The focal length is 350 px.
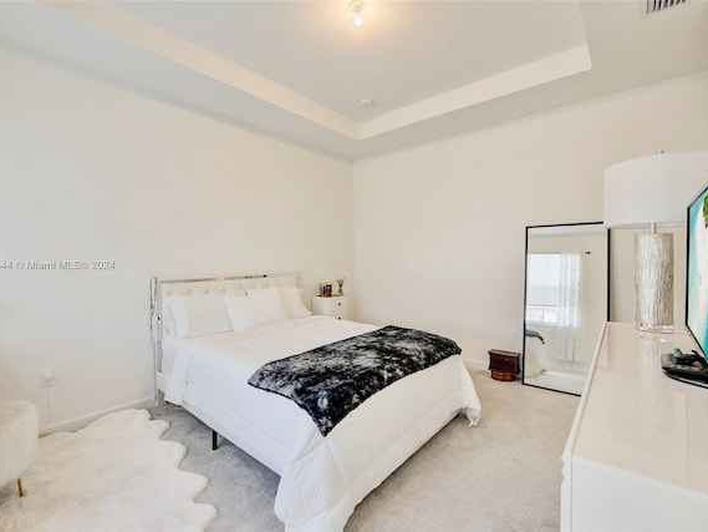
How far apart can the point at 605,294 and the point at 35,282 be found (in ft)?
14.9

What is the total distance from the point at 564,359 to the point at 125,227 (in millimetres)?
4071

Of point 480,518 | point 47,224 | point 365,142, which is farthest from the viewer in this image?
point 365,142

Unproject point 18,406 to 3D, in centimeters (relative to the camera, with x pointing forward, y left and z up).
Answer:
(187, 180, -75)

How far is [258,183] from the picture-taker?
12.5ft

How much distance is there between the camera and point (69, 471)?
204cm

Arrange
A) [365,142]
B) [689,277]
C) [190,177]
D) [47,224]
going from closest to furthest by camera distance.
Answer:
[689,277]
[47,224]
[190,177]
[365,142]

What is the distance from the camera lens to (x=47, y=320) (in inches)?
98.4

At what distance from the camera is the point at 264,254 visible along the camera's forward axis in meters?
3.88

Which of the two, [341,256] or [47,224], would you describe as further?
[341,256]

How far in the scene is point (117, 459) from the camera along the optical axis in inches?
85.1

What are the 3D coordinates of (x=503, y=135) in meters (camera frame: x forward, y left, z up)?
(3.64, -1.56, 1.37)

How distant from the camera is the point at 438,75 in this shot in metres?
3.06

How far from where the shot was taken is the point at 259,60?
2.84 meters

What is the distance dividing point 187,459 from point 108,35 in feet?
8.98

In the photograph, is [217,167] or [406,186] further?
[406,186]

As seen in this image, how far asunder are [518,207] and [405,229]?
136cm

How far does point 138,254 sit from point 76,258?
0.42 meters

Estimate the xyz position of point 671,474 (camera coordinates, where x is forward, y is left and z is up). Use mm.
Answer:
(690, -628, -411)

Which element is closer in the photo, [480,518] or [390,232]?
[480,518]

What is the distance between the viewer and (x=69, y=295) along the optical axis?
2592 mm

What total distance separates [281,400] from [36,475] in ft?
5.17

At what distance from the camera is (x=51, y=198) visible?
2.52m
